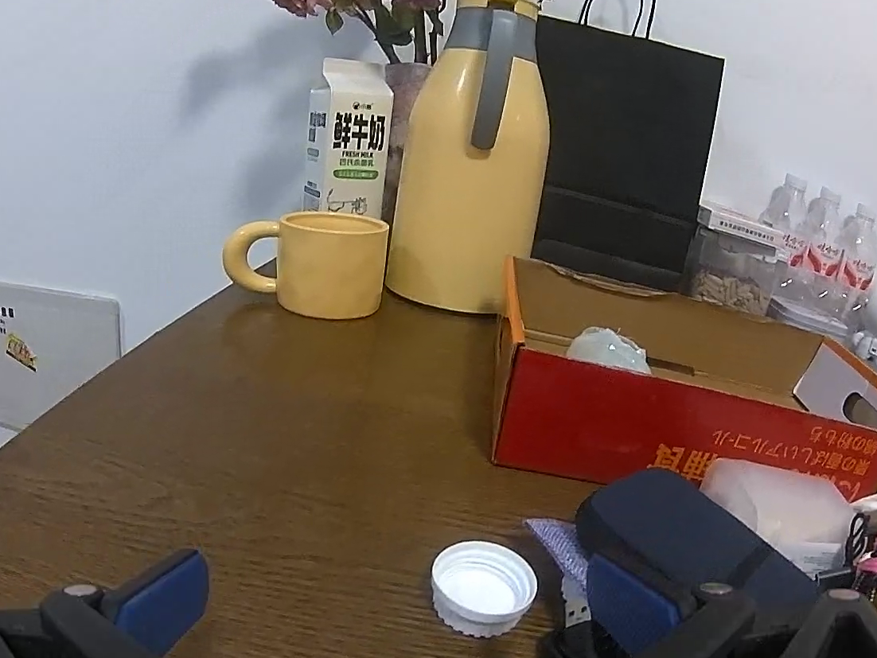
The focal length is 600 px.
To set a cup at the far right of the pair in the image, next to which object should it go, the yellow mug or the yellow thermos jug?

The yellow thermos jug

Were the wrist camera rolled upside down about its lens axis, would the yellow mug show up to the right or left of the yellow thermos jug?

Right

